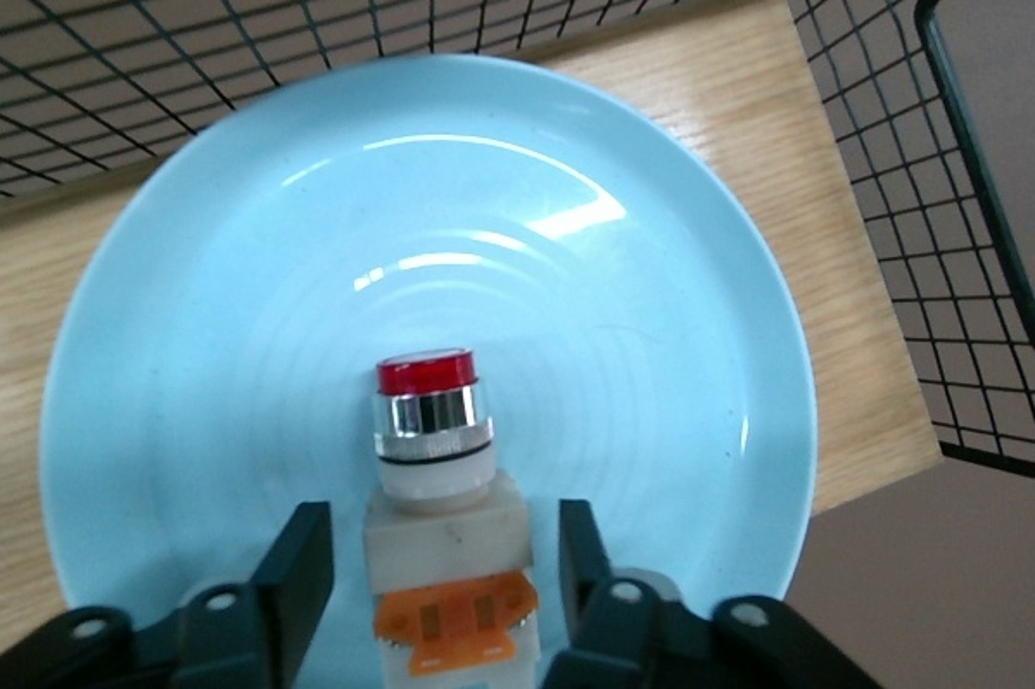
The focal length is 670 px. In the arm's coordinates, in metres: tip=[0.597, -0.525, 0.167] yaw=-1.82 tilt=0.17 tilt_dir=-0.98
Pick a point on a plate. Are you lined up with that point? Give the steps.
Plate: pixel (225, 342)
Spot straight below the gripper: (445, 535)
Gap right in the picture ≈ -0.062 m
Gap up in the picture ≈ 0.047 m
Picture right, in the arm's axes = (cos(yaw), sin(yaw)) = (cos(-1.82), sin(-1.82)) = (-0.247, -0.969)
Picture up, in the arm's axes = (-sin(yaw), cos(yaw)) = (0.969, -0.247)
Move = gap right · picture right + gap up · picture up = -0.062 · (-0.247, -0.969) + 0.047 · (0.969, -0.247) = (0.061, 0.048) m
New position = tip + move = (0.597, -0.525) + (0.061, 0.048) = (0.658, -0.477) m
Length of the move = √(0.061² + 0.048²) = 0.078 m
Lined up (within 0.02 m)? 0.078 ≥ 0.02, so no
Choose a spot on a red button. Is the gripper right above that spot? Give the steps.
Red button: pixel (431, 439)
Spot straight below the gripper: (445, 535)
Gap right in the picture ≈ -0.003 m
Gap up in the picture ≈ 0.022 m
Picture right, in the arm's axes = (cos(yaw), sin(yaw)) = (cos(-1.82), sin(-1.82)) = (-0.247, -0.969)
Picture up, in the arm's axes = (-sin(yaw), cos(yaw)) = (0.969, -0.247)
Move = gap right · picture right + gap up · picture up = -0.003 · (-0.247, -0.969) + 0.022 · (0.969, -0.247) = (0.022, -0.003) m
New position = tip + move = (0.597, -0.525) + (0.022, -0.003) = (0.619, -0.528) m
Length of the move = √(0.022² + (-0.003)²) = 0.022 m
Lined up (within 0.02 m)? 0.022 ≥ 0.02, so no
